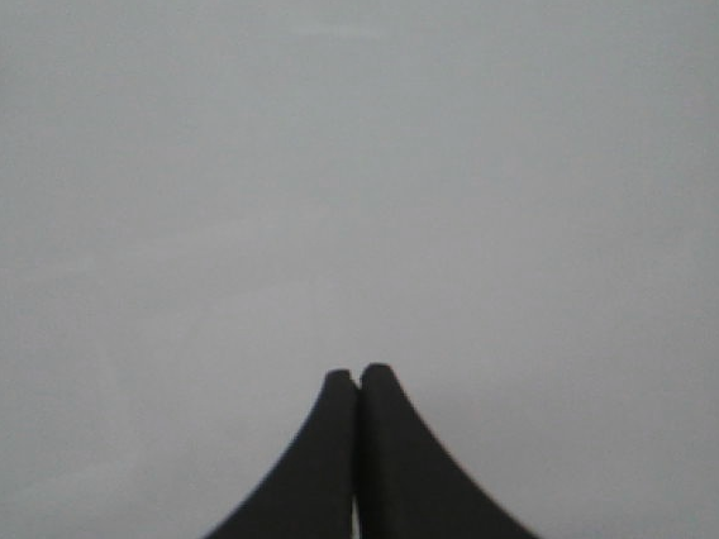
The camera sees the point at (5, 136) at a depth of 23.3 cm.
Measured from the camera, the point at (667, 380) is 26.4 cm away.
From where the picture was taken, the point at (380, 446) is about 8.7 cm away.
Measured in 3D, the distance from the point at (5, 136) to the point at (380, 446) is 21.3 cm.
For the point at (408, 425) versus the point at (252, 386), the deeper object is the point at (252, 386).
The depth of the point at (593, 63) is 25.2 cm.
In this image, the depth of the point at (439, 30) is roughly 24.7 cm.
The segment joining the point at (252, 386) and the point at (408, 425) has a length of 16.8 cm.
